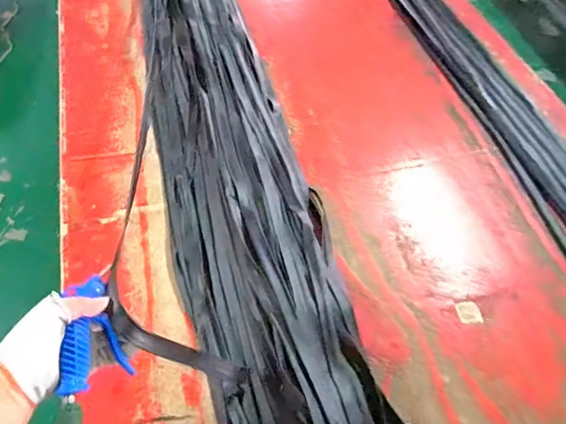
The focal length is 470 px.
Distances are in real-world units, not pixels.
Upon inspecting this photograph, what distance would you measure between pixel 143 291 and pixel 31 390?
0.36 metres

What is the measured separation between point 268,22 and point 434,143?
568 mm

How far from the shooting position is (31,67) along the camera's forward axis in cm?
192.2

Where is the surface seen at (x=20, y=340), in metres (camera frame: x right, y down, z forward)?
(-0.287, 0.140, 0.485)

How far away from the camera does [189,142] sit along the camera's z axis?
1.00 metres

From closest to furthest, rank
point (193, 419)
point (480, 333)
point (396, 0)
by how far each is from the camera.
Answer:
point (193, 419), point (480, 333), point (396, 0)

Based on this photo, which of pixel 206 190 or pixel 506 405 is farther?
pixel 206 190

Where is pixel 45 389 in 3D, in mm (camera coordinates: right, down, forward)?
(-256, 190, 485)

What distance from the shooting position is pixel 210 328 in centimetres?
80.3

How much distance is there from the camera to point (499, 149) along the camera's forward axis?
115.1 cm

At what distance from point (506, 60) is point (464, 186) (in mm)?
472

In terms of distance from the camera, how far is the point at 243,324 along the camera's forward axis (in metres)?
0.80

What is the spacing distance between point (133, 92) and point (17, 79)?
1213 mm

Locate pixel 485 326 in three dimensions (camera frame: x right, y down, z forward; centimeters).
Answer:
(33.8, 19.3, 88.1)

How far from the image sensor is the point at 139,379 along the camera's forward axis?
2.458ft

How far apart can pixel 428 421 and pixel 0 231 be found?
1.55 metres

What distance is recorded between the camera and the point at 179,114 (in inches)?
40.75

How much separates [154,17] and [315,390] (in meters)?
1.00

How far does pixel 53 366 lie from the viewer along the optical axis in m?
0.49

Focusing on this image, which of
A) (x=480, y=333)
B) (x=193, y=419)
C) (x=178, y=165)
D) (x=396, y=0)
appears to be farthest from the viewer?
(x=396, y=0)

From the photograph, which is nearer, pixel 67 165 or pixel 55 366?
pixel 55 366

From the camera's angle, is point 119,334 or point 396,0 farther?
point 396,0

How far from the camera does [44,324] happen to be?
19.62 inches
